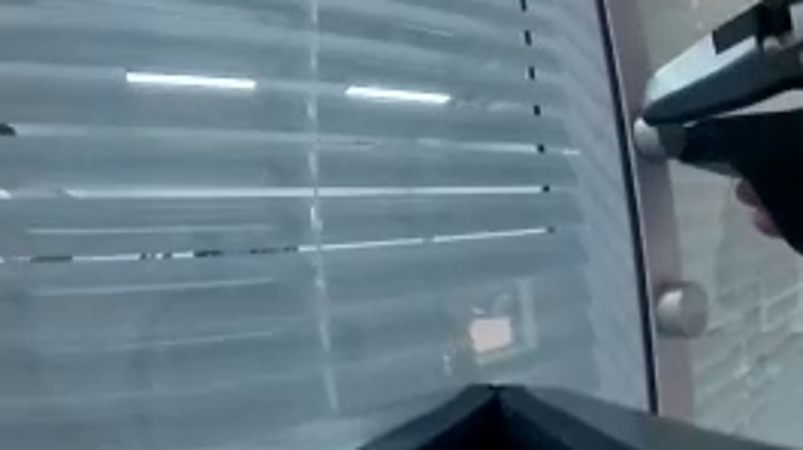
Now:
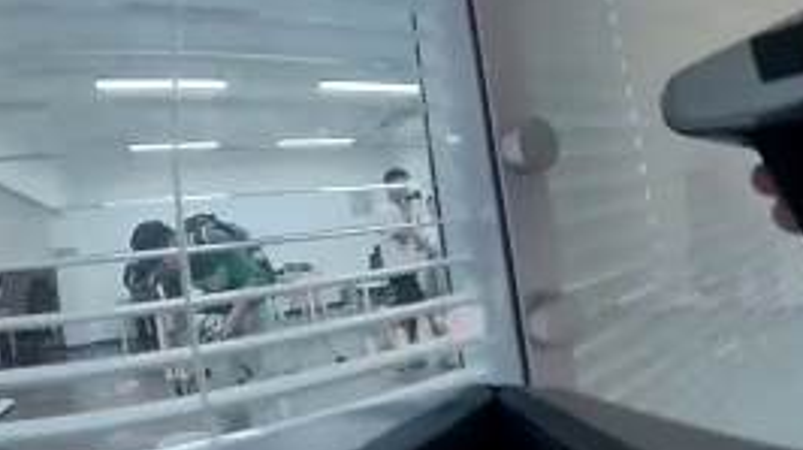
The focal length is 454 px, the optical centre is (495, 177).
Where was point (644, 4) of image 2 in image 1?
[718, 12]
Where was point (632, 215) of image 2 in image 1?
[717, 215]
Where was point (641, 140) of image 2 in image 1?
hidden
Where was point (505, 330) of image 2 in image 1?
[616, 320]
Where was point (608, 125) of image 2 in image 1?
hidden
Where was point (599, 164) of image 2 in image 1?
hidden
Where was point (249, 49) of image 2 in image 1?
[381, 8]
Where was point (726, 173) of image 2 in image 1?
hidden
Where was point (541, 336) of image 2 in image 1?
[648, 329]
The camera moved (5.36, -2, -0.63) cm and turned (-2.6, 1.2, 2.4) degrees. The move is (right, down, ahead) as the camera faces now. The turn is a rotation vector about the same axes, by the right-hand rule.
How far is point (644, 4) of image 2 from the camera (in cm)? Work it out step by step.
Same point in image 1: (718, 12)
Lens distortion: too large to triangulate
Depth by eye ≈ 36.6 cm
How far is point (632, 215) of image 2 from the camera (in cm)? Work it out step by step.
Same point in image 1: (717, 215)
Lens distortion: too large to triangulate
Depth by eye ≈ 30.5 cm
